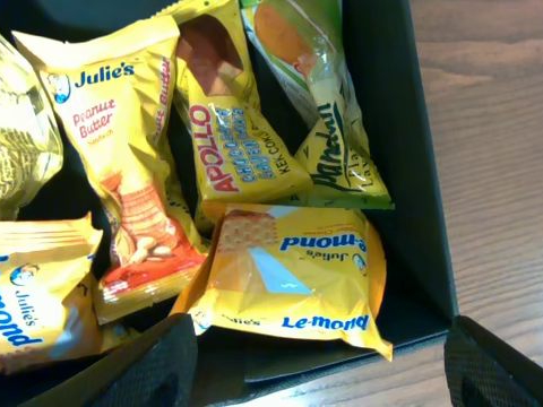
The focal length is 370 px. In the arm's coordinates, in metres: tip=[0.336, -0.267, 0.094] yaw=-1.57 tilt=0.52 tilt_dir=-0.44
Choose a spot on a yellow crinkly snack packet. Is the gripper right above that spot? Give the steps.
Yellow crinkly snack packet: pixel (108, 75)
Spot straight below the gripper: (296, 307)
Error right in the picture ≈ -0.069 m
Error up in the picture ≈ 0.084 m
Picture right, in the arm's axes = (cos(yaw), sin(yaw)) = (cos(-1.57), sin(-1.57)) = (0.001, -1.000)
Picture up, in the arm's axes = (-sin(yaw), cos(yaw)) = (1.000, 0.001)
Move = error right × picture right + error up × picture up = -0.069 × (0.001, -1.000) + 0.084 × (1.000, 0.001) = (0.084, 0.069) m
New position = tip + move = (0.336, -0.267) + (0.084, 0.069) = (0.420, -0.198) m
Length of the move = √(0.084² + 0.069²) = 0.109 m
Lined up (within 0.02 m)? 0.109 ≥ 0.02, so no
